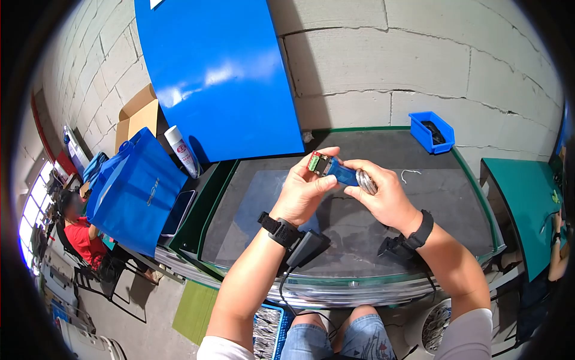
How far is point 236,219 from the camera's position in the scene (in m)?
0.415

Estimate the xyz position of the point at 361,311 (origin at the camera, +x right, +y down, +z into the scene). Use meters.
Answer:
(0.229, 0.461, 0.511)

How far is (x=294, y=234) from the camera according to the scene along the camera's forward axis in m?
0.279

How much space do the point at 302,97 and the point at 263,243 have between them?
1.490 feet

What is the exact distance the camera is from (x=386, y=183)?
0.232 metres

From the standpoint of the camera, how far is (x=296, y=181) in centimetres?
27.5

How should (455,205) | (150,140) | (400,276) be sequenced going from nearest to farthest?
1. (400,276)
2. (455,205)
3. (150,140)

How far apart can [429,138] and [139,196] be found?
81.0cm

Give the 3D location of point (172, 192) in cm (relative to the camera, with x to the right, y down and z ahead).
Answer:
(-40.9, 3.4, 50.1)

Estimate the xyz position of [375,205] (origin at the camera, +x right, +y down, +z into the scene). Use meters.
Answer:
(0.112, 0.033, 0.245)

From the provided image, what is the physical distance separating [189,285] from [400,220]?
167.6 cm

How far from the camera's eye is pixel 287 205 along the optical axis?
26.6cm

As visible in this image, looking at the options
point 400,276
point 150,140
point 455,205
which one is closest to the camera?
point 400,276

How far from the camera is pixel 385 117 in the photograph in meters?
0.529

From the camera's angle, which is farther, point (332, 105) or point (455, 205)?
point (332, 105)

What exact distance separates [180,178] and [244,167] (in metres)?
0.255

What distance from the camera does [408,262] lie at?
0.239m

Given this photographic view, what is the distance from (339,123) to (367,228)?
0.382 m

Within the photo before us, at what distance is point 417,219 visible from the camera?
0.220 m

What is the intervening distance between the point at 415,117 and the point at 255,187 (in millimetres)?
530

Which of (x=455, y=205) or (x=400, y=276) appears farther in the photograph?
(x=455, y=205)

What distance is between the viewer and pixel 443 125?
0.414 metres
